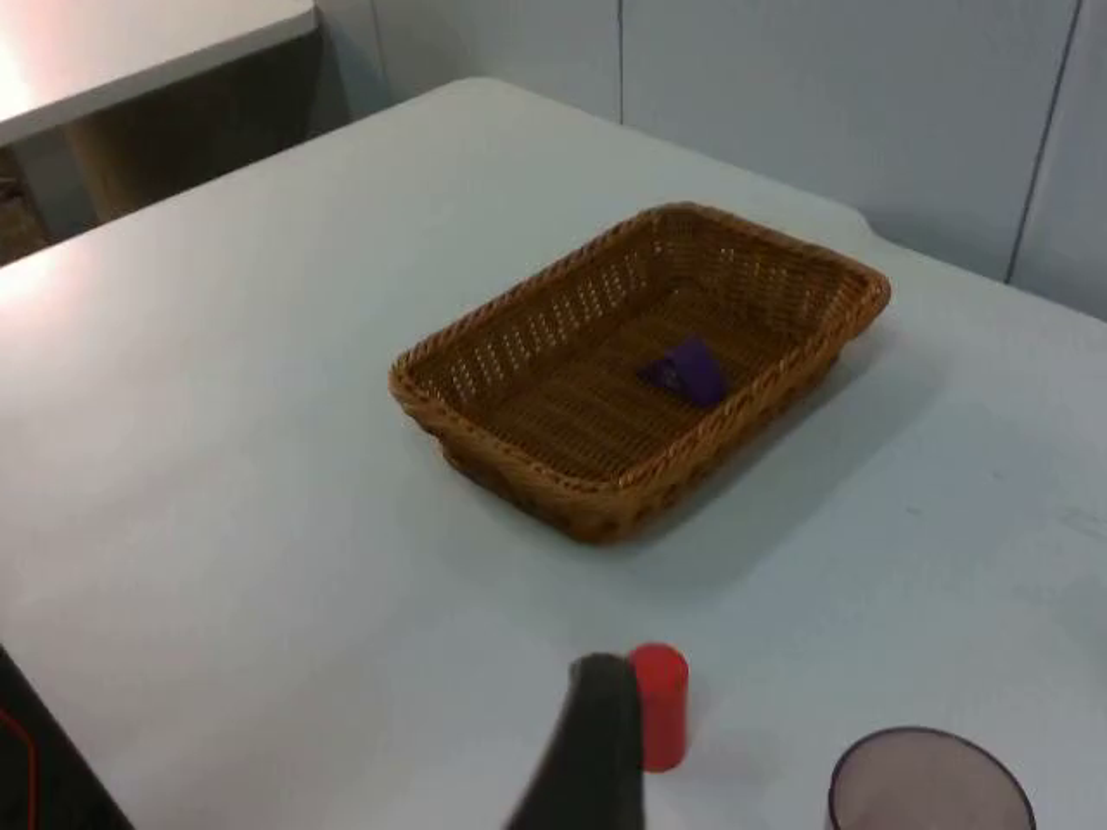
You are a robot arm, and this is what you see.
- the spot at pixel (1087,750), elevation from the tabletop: 0 millimeters
